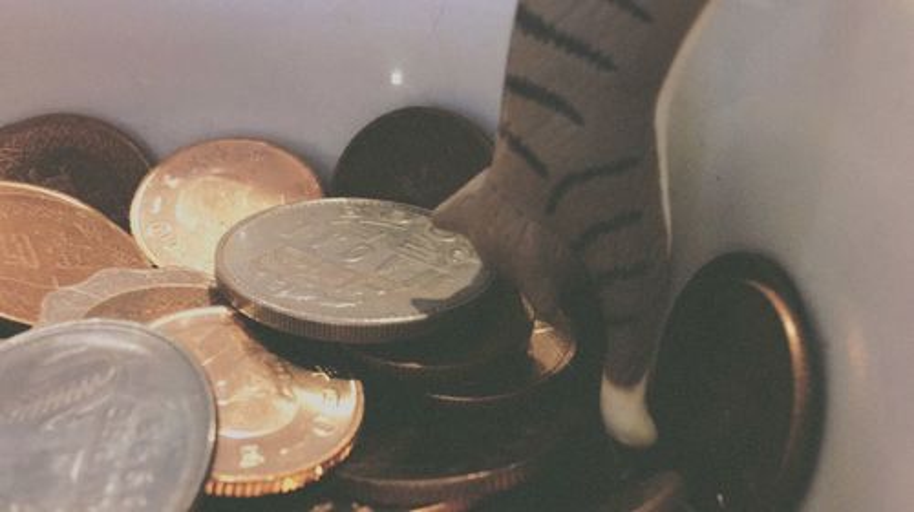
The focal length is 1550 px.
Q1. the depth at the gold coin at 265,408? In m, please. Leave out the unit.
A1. 0.133

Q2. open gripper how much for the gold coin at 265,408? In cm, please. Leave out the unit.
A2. 1.8

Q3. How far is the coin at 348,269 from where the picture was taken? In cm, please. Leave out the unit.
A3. 14.3

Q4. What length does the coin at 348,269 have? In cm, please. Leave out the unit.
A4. 2.5

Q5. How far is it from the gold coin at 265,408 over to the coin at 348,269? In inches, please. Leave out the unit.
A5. 0.7

